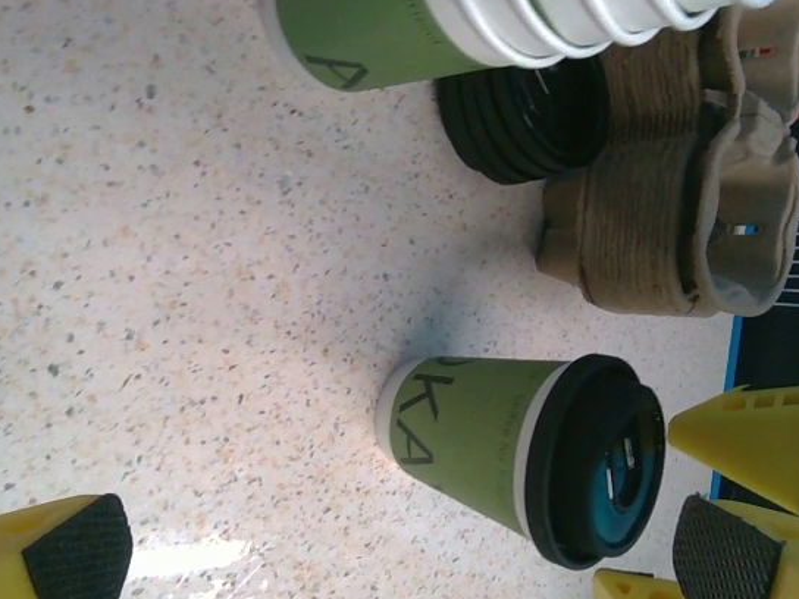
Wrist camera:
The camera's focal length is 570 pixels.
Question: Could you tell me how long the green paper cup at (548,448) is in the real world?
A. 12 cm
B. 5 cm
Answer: A. 12 cm

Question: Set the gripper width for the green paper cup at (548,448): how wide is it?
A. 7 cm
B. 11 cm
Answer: A. 7 cm

